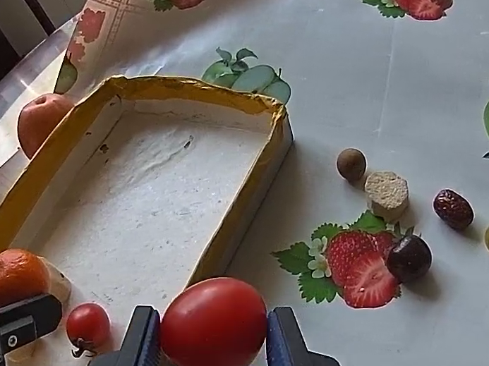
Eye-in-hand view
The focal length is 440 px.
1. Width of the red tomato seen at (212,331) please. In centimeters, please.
approx. 3.0 cm
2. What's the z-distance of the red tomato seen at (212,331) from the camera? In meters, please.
approx. 0.111 m
